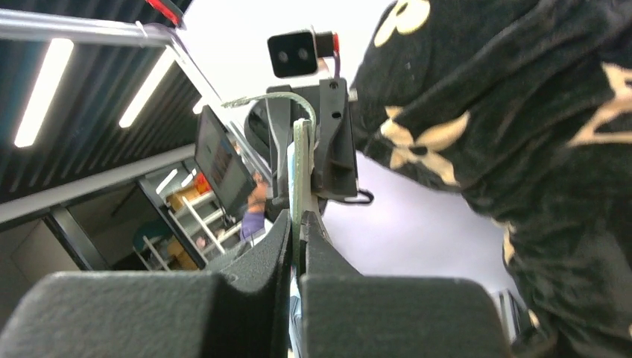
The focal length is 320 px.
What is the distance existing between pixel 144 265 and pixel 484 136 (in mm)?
4713

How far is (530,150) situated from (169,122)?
4.404 metres

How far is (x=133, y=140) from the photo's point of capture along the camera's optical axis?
3.932 meters

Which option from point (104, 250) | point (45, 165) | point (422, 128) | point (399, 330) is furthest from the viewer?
point (104, 250)

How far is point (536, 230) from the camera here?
1.313 ft

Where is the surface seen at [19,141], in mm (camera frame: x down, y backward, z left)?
(-307, -2727, 2524)

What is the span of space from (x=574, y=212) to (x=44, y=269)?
186.75 inches

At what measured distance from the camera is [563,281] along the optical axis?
41.1 cm

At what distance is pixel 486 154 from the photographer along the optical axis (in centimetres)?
39.1

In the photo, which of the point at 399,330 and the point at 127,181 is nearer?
the point at 399,330

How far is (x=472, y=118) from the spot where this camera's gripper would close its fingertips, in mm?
322

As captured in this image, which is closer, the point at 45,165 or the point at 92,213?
the point at 45,165

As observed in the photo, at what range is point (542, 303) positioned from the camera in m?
0.464

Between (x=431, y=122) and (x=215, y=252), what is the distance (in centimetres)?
431.7

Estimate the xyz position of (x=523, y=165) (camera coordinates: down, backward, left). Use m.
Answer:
(-0.014, -0.380, -0.252)

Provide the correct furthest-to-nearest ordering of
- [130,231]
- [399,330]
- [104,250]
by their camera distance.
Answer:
1. [130,231]
2. [104,250]
3. [399,330]

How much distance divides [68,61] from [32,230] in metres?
2.196

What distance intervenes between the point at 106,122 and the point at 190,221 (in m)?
1.632

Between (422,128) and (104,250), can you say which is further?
(104,250)

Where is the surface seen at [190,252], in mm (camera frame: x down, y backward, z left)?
(1021, -4338, 1663)

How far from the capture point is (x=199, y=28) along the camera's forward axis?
2.523 feet

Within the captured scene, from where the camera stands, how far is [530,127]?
1.167ft

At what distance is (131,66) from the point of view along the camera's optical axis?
299.0 centimetres

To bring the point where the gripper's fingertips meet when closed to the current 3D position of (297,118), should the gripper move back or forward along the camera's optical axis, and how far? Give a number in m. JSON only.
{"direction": "forward", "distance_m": 0.107}

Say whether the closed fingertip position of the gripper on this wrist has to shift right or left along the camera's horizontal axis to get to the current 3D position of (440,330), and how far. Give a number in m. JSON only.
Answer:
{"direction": "right", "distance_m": 0.018}

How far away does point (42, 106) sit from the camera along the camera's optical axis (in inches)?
101.60

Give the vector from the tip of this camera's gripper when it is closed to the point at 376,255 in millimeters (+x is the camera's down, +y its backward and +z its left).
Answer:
(165, -606, -156)
